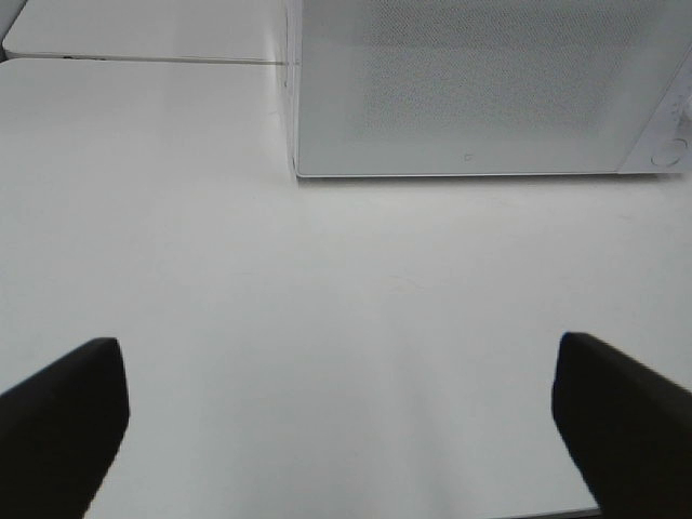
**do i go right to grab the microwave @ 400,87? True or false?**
True.

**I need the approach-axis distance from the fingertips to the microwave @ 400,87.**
~35.5 centimeters.

